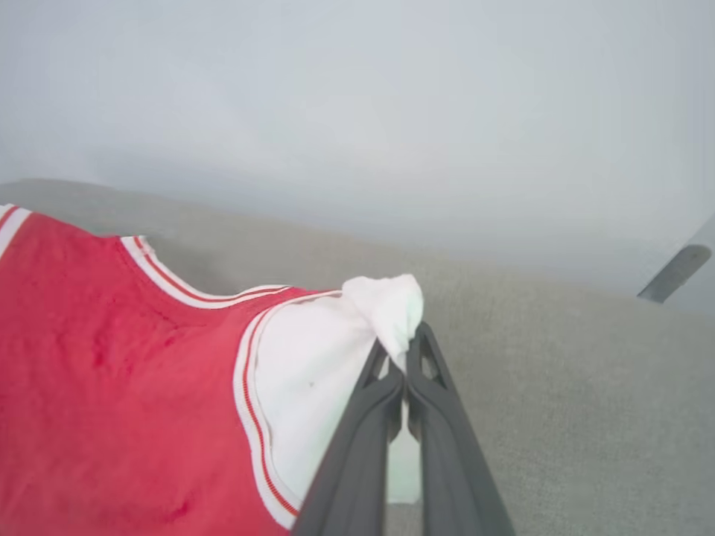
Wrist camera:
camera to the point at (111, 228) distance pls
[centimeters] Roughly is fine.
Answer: 47 centimeters
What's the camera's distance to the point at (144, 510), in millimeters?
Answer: 233 millimeters
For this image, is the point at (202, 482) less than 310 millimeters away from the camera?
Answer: Yep
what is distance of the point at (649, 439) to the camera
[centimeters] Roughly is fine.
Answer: 26 centimeters
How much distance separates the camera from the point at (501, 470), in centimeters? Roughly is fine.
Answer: 26 centimeters
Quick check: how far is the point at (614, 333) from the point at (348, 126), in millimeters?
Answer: 363 millimeters
